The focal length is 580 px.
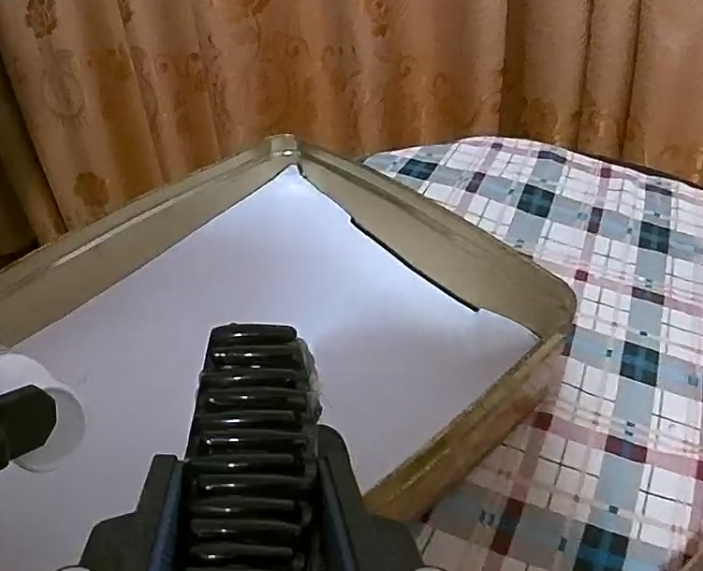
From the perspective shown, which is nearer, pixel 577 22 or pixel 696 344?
pixel 696 344

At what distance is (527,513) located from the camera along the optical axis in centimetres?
20.8

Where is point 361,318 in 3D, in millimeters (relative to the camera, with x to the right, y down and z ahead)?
(5, 16, 274)

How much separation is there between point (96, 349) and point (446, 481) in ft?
0.57

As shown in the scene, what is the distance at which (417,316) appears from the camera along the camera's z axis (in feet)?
0.90

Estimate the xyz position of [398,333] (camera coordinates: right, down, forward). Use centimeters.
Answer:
(2.2, 2.2, 26.8)

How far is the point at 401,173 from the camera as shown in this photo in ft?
1.24

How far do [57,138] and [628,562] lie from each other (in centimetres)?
102.4

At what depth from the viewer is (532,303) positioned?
0.794 feet

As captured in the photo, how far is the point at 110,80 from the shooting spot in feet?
2.79

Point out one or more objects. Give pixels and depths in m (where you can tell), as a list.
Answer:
- black ribbed hair clip (254, 464): 0.103 m
- bottle (0, 384)

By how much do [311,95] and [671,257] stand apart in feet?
1.81

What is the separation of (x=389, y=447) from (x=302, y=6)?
2.009 feet

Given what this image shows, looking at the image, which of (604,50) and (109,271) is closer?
(109,271)

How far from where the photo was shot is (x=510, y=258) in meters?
0.24

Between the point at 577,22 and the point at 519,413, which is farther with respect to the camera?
the point at 577,22

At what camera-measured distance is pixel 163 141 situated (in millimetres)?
809

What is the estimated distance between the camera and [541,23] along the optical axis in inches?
19.98
